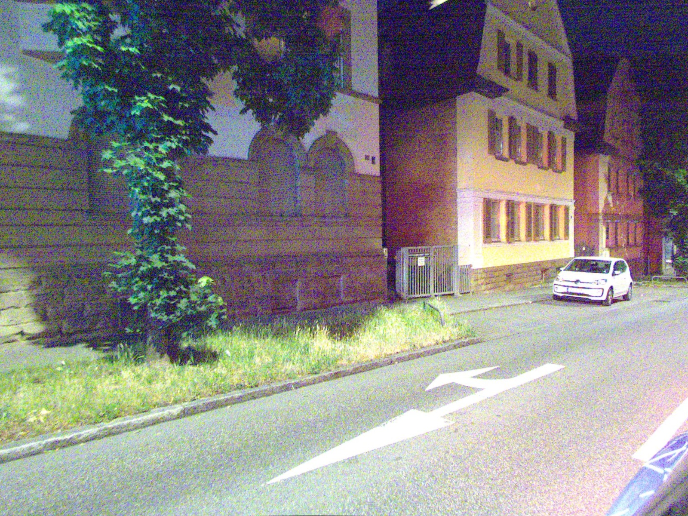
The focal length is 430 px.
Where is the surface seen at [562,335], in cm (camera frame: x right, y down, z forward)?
(411, 140, 839)

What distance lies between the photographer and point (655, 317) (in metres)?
11.0

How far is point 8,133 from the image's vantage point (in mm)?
5819

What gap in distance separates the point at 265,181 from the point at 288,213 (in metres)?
0.92

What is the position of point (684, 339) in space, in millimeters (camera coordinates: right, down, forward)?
(6106, 1404, 8145)

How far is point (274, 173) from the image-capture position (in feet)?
30.5

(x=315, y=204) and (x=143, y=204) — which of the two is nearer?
(x=143, y=204)

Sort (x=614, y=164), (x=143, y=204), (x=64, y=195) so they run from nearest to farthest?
(x=143, y=204), (x=64, y=195), (x=614, y=164)

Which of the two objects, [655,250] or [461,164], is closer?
[461,164]

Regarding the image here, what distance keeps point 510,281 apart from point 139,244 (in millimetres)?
15023

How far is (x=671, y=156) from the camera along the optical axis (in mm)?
23536

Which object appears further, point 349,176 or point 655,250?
point 655,250

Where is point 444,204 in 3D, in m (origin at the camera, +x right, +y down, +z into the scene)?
(3.61, -1.87, 15.78)

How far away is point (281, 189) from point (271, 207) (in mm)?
482

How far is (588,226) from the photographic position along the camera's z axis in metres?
24.6

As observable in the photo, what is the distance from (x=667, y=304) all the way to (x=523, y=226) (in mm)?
5371

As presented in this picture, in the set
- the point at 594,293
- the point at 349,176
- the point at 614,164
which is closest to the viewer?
the point at 349,176

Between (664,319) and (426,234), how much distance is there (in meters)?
7.59

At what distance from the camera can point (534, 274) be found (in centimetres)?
1814

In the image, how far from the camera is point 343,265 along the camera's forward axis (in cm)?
1052

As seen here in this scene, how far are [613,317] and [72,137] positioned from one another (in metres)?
12.0

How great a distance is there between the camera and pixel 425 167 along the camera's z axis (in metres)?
16.3

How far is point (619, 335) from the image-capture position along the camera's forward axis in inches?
330
